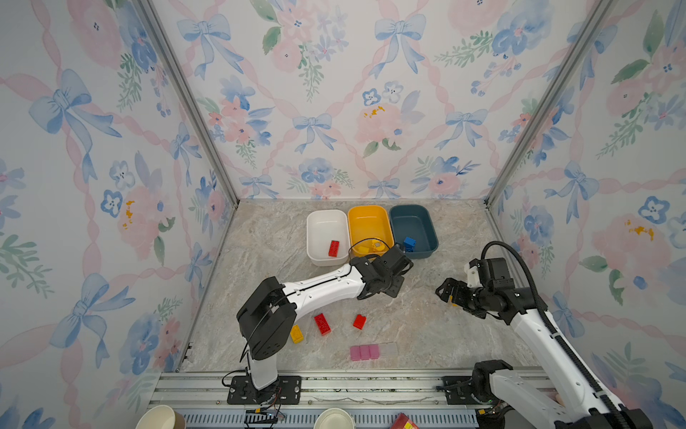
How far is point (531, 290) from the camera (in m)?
0.536
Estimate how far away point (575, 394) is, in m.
0.418
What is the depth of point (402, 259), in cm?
65.2
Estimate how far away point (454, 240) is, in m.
1.098
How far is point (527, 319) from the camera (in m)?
0.513
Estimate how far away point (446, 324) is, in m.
0.880
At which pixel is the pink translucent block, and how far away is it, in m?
(389, 350), 0.823 m
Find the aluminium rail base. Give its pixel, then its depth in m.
(435, 392), 0.767 m
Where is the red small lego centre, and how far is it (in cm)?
(359, 320), 88.1 cm
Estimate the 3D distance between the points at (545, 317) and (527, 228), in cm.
62.6
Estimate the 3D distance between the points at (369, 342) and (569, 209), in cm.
74.8
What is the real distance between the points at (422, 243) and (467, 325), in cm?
33.2
